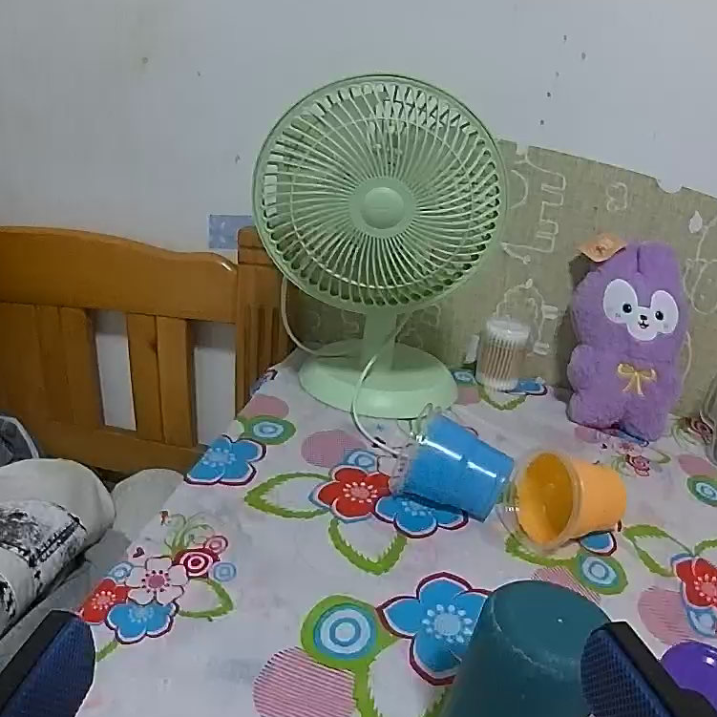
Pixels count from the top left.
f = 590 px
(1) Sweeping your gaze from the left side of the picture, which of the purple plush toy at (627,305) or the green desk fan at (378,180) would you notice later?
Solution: the purple plush toy
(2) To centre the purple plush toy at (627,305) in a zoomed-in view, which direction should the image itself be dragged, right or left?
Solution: left
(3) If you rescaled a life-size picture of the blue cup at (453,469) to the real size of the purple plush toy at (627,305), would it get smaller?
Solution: no
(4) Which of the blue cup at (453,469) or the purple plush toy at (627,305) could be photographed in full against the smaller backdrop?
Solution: the blue cup
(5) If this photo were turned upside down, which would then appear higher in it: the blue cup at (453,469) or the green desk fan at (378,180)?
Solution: the blue cup
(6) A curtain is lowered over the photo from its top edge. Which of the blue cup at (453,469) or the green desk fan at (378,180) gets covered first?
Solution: the green desk fan
